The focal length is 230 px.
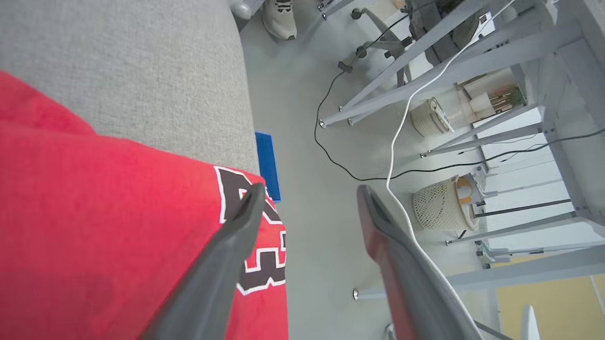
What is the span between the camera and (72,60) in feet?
0.451

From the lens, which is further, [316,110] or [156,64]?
[316,110]

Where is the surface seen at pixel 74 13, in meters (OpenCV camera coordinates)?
(-0.151, -0.103, 0.145)

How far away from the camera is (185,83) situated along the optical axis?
204mm

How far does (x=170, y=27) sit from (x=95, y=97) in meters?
0.107

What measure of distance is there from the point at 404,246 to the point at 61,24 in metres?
0.227

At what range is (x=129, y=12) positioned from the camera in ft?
0.581

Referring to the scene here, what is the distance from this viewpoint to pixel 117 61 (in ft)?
0.525

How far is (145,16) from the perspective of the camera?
0.188m

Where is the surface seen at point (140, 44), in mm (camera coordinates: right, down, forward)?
(-126, -97, 177)

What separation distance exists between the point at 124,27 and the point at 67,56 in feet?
0.172

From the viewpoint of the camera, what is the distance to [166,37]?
20.0 cm

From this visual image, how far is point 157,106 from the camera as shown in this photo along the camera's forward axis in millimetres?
176

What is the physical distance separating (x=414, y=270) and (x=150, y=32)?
0.245m

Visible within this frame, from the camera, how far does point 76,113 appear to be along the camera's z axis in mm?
132

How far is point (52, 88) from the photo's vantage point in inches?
4.96

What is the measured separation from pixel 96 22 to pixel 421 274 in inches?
9.39

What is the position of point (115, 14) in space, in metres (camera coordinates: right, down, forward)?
(-0.140, -0.116, 0.167)
